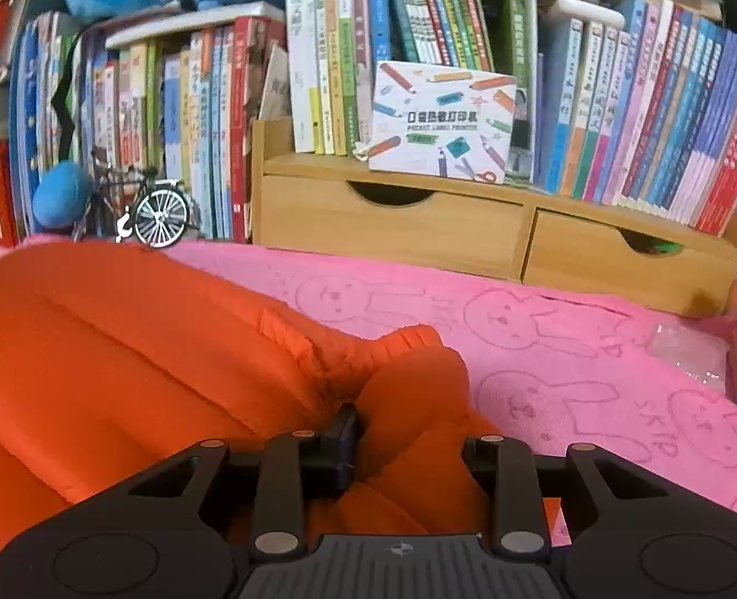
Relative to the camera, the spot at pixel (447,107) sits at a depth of 30.1 centimeters.
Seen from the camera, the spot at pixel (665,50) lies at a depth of 26.0 centimeters.
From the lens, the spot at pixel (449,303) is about 31.8 centimeters away.
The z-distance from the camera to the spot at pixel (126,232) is 39.0 centimeters.
